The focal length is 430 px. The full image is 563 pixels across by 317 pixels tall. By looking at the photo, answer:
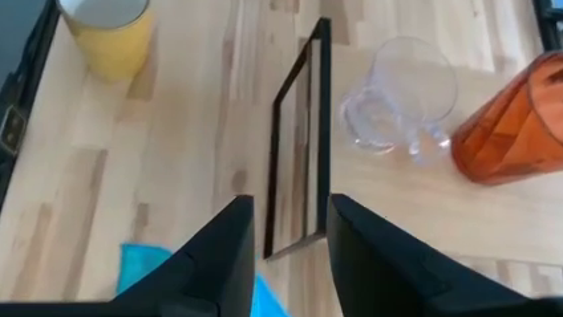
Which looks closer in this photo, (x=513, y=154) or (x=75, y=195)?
(x=513, y=154)

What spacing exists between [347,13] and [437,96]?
338 mm

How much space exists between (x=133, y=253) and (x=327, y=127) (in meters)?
0.26

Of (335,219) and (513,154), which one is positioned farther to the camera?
(513,154)

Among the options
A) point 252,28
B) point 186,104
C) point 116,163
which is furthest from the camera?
point 252,28

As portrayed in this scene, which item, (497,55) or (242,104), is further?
(497,55)

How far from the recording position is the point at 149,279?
6.4cm

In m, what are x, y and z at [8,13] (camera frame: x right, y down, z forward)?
(-0.951, -0.503, 1.413)

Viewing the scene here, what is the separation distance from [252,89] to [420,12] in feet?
1.02

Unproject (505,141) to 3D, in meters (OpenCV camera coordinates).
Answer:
(0.176, -0.014, 0.350)

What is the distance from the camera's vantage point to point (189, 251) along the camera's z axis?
0.07 m

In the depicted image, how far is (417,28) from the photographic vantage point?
667 mm

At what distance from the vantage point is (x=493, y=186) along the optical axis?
1.381ft

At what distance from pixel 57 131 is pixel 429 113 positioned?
0.40 m

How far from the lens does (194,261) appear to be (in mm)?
69

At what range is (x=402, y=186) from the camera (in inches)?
15.69

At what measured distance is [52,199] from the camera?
0.46 meters

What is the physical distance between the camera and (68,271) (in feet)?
1.45

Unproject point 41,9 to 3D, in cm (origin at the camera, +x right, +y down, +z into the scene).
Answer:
(-31.7, -19.7, 54.0)

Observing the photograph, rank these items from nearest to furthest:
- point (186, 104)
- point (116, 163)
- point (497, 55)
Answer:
point (116, 163) < point (186, 104) < point (497, 55)

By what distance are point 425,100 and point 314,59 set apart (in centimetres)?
11.0

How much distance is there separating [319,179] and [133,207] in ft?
0.79

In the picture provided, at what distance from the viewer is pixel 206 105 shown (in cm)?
54.3
